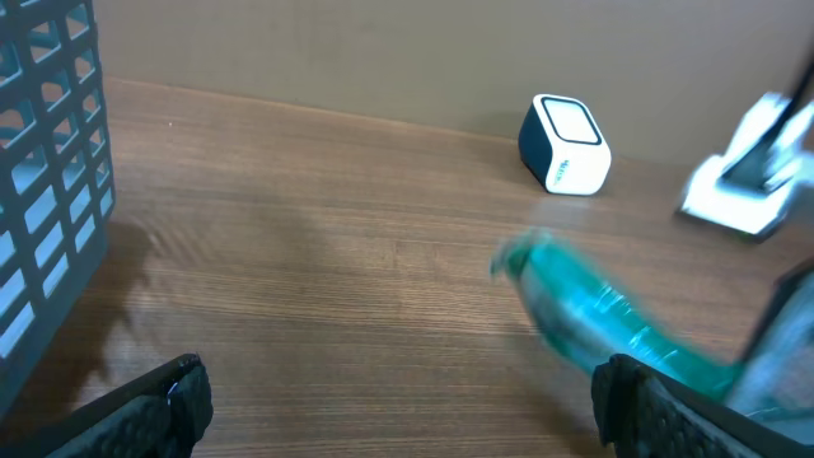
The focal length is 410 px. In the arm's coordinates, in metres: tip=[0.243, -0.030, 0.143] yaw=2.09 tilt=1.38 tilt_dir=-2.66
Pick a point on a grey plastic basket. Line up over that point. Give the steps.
Grey plastic basket: pixel (57, 195)
Spot straight below the gripper: below the image
Error right in the image ≈ -0.183 m
Error up in the image ≈ 0.139 m
Image right, in the arm's axes = (cos(yaw), sin(yaw)) = (cos(2.09), sin(2.09)) = (-0.496, 0.868)
Image up, in the arm's axes = (-sin(yaw), cos(yaw)) = (-0.868, -0.496)
Move = error right × image right + error up × image up = -0.183 × (-0.496, 0.868) + 0.139 × (-0.868, -0.496) = (-0.030, -0.228) m
Goal = tip + move = (0.243, -0.030) + (-0.030, -0.228) = (0.213, -0.258) m
Distance to move = √((-0.030)² + (-0.228)²) = 0.230 m
Lined up already (within 0.02 m)? 0.230 ≥ 0.02, so no
